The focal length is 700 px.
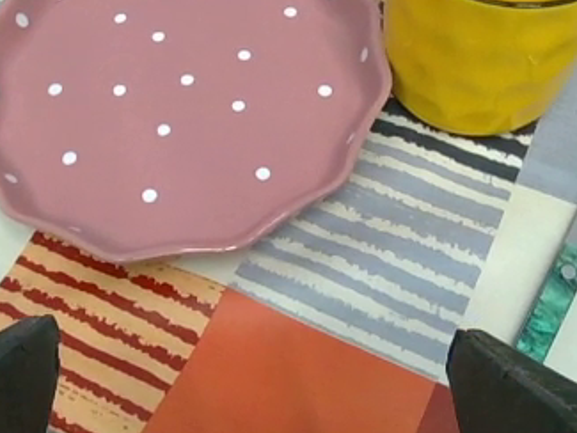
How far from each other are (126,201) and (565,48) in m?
0.185

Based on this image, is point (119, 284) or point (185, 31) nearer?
point (119, 284)

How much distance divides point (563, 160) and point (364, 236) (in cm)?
9.5

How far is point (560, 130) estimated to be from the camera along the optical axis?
0.318m

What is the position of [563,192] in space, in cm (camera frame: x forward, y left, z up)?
(30.2, -11.8, 1.0)

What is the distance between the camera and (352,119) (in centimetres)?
31.1

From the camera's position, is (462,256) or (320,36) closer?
(462,256)

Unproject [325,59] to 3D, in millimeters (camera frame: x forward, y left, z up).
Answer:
(331, -17, 73)

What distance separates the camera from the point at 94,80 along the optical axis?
33.2 centimetres

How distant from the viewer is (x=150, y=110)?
32.2 cm

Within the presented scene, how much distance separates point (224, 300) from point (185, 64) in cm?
12.0

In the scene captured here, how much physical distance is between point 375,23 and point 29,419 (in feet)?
0.808

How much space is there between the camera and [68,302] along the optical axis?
0.285 meters

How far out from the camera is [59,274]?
294mm

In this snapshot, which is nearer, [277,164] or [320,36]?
[277,164]

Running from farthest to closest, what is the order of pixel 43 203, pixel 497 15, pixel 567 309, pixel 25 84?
1. pixel 25 84
2. pixel 43 203
3. pixel 567 309
4. pixel 497 15

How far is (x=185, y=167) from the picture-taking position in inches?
12.06

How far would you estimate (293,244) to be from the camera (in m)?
0.296

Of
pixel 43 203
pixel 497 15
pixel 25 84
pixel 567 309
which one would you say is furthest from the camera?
pixel 25 84

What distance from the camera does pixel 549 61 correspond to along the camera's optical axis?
27.2cm

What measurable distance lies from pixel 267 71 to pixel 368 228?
0.296 feet

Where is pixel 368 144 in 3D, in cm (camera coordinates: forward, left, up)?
(31.9, -3.6, 3.2)

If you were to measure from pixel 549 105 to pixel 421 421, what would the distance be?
5.97 inches
